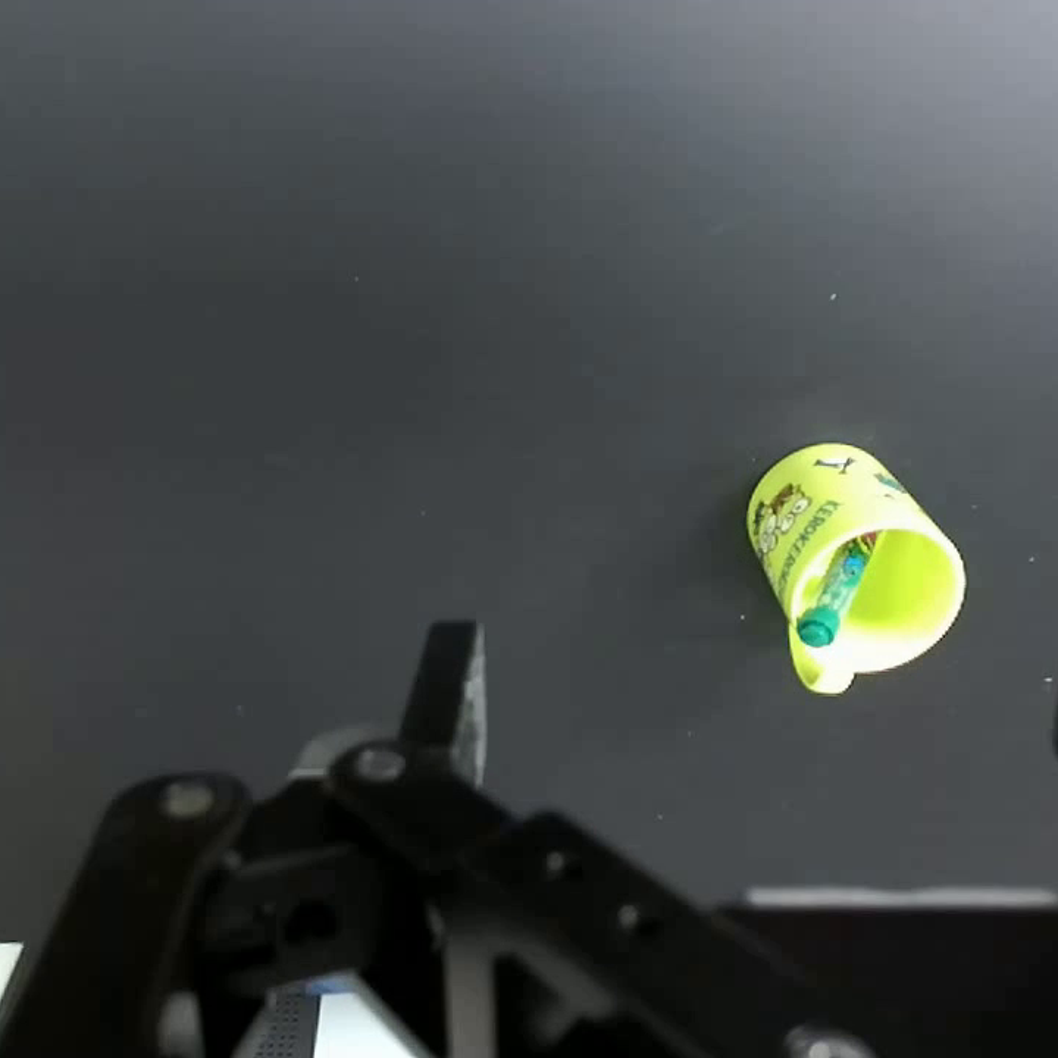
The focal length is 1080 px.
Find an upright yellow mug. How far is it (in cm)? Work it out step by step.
Position in the image: (897, 587)
Endpoints: (800, 450), (902, 665)
Apparent size = sqrt((902 - 800)^2 + (665 - 450)^2) = 238 px
True size: about 12.4 cm
Distance = focal length * true size / apparent size = 1080 * 12.4 / 238 = 56.3 cm
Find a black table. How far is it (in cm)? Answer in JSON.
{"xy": [335, 368], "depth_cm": 53.7}
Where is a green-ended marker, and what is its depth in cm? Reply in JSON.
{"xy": [836, 591], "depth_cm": 52.6}
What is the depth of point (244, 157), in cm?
48.7
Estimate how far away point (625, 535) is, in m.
0.60
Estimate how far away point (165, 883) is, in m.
0.10
